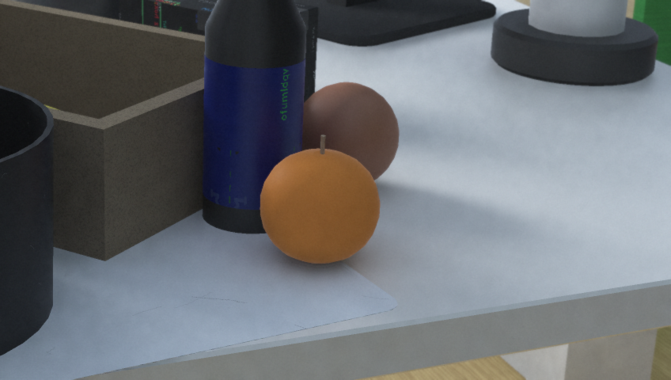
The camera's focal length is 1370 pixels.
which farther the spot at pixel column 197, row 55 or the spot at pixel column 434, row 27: The spot at pixel column 434, row 27.
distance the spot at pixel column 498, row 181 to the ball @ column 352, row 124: 121 mm.
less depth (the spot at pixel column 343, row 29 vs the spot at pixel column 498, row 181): The spot at pixel column 498, row 181.
